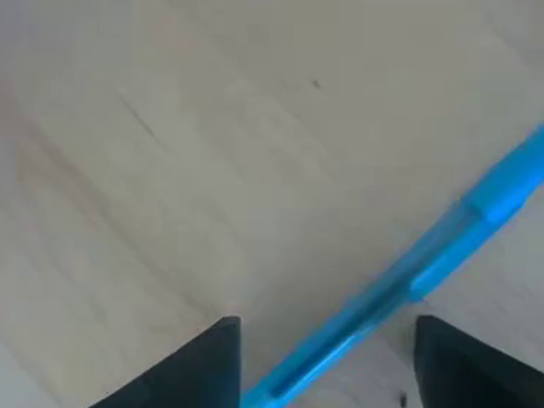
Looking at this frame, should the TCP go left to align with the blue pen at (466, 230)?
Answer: no
